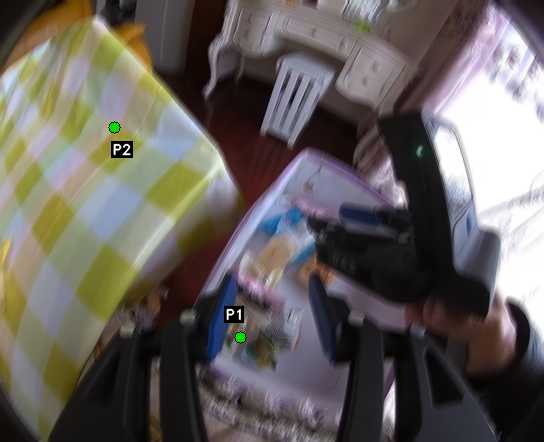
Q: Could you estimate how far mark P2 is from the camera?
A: 187 millimetres.
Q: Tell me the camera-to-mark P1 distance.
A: 242 millimetres.
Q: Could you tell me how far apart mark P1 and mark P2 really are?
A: 319 millimetres.
